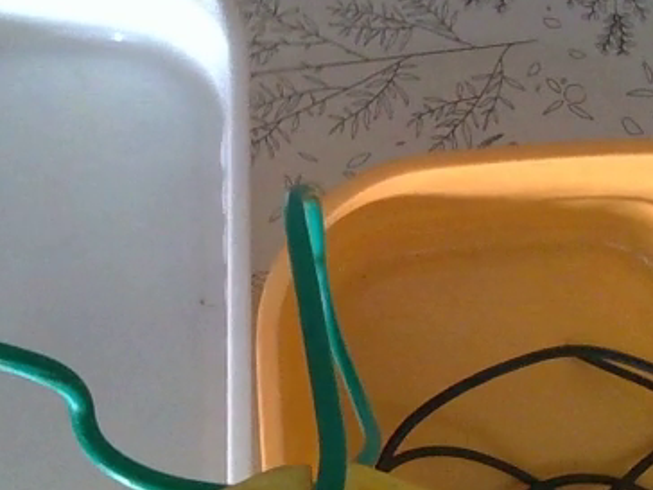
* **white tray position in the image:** (235,164)
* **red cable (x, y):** not visible
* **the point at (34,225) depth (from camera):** 9 inches
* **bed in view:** no
